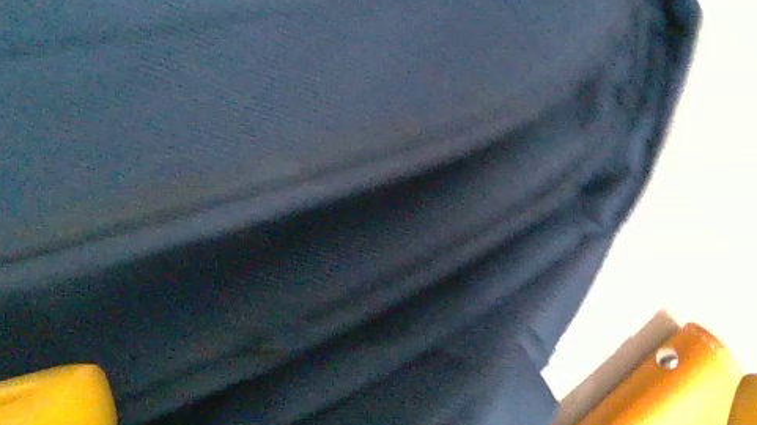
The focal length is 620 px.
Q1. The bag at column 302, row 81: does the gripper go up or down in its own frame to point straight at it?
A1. Up

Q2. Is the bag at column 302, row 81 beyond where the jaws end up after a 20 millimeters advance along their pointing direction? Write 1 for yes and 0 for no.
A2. 1

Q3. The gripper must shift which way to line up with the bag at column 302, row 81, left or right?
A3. Left!

